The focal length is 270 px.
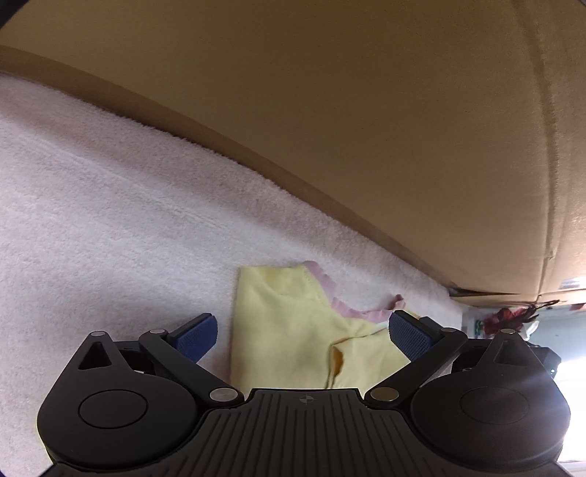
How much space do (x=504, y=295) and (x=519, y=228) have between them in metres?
0.295

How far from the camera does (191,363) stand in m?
0.075

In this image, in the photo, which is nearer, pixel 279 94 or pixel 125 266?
pixel 279 94

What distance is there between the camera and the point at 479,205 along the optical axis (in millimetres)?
130

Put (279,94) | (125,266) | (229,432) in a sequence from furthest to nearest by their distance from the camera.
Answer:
(125,266), (279,94), (229,432)

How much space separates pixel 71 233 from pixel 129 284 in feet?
0.139

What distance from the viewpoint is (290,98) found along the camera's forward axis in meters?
0.094

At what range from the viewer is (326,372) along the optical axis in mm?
199

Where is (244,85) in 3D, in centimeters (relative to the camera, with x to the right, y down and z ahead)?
(-2.2, -6.2, 9.1)

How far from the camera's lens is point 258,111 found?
0.350ft

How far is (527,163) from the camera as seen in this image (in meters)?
0.081

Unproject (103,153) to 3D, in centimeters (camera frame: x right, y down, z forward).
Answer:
(-10.7, -5.0, 11.2)

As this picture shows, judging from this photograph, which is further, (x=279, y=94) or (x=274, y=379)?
(x=274, y=379)

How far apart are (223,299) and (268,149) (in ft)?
0.296

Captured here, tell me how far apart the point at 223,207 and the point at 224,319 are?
68 millimetres

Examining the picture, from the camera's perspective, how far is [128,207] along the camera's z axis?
0.402 feet

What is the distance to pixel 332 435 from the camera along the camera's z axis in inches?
1.88
